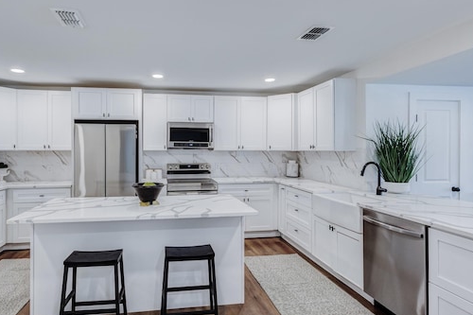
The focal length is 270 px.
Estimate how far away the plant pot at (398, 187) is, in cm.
304.9
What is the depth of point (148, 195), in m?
2.42
